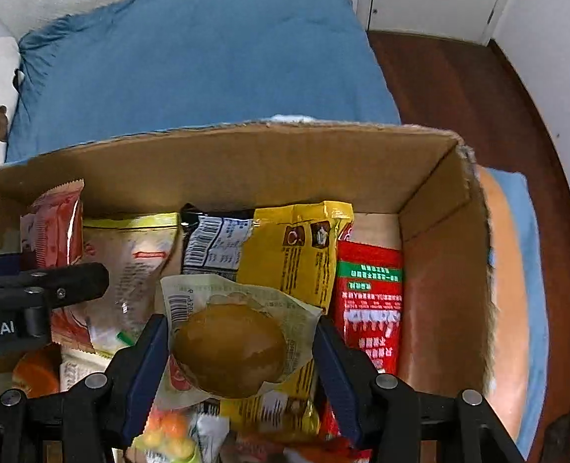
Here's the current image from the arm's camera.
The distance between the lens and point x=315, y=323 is 12 cm.
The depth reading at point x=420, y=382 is 15 cm.
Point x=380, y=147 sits 13 cm from the camera.
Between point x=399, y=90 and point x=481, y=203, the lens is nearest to point x=481, y=203.
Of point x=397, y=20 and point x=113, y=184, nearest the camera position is point x=113, y=184.
